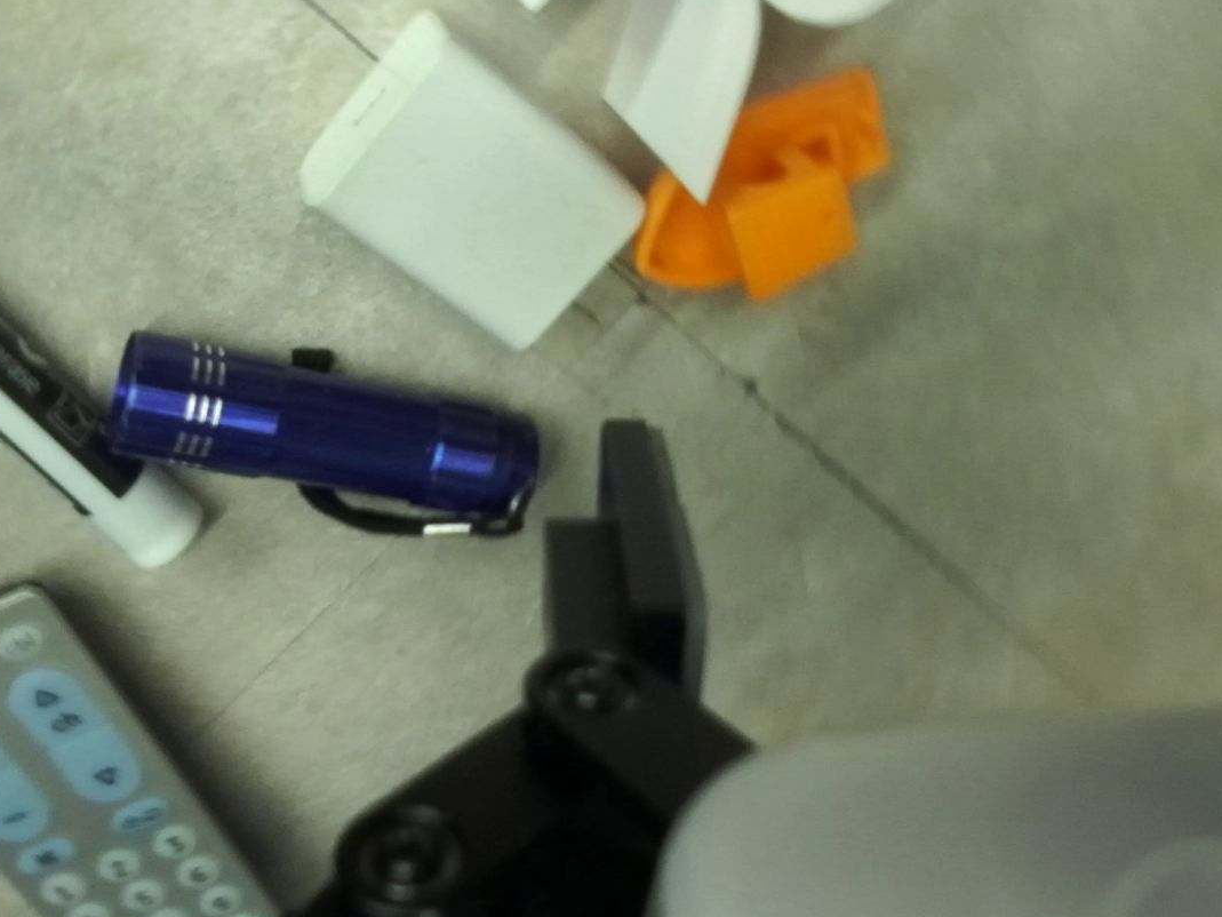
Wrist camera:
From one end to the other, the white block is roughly 5.6cm.
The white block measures 3.8cm across.
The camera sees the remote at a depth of 28.0cm.
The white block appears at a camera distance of 22.1cm.
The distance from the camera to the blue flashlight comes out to 24.3cm.
